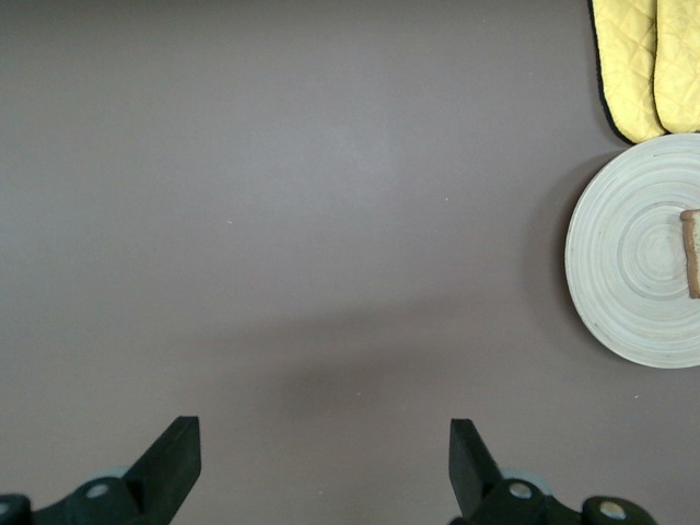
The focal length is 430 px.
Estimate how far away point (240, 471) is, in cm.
57.5
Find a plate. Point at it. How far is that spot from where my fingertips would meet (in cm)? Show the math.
Where the fingertips would meet: at (326, 427), depth ~ 16.4 cm
Plate: at (626, 252), depth ~ 55.6 cm
Forward = object depth - fingertip depth = 55.6 - 16.4 = 39.2 cm
Right of the fingertips ~ 37.1 cm
Down from the fingertips ~ -8.2 cm
Total distance = sqrt(forward**2 + right**2 + down**2) = sqrt(39.2**2 + 37.1**2 + (-8.2)**2) = 54.6 cm
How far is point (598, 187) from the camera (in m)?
0.541
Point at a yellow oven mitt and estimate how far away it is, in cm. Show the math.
Location: (623, 22)
Edges: (598, 72), (653, 68)
Size in the image = sqrt((653 - 598)**2 + (72 - 68)**2) = 55 px
Physical size ~ 6.8 cm
Depth = focal length * physical size / size in the image = 430 * 6.8 / 55 = 53.2 cm
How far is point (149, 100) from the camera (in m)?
0.524
